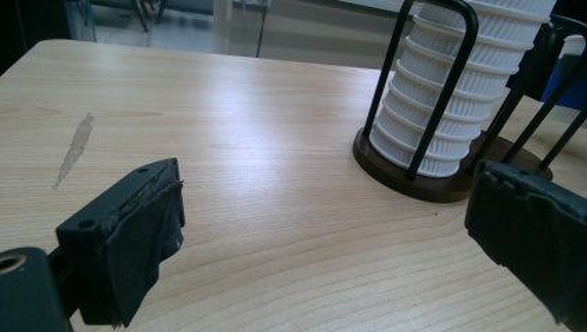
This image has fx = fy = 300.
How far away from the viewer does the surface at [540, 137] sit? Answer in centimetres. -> 40.4
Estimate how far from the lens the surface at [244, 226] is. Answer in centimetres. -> 16.9
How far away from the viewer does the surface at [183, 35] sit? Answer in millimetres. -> 2935
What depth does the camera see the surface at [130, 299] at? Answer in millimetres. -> 62
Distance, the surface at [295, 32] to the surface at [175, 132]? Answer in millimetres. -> 1426
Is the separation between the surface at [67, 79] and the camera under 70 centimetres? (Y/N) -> Y
